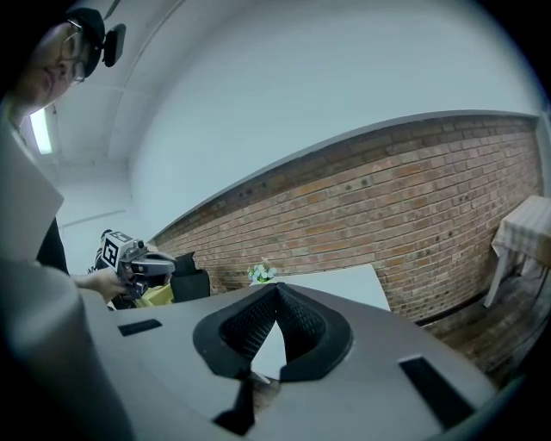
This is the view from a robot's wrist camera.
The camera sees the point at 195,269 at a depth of 86.9 centimeters.
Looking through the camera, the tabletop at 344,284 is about 58.3 centimeters away.
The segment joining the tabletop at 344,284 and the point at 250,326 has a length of 68.5 centimeters.
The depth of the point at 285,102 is 49.5 centimeters.
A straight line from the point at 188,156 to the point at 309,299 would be 111.9 centimeters long.
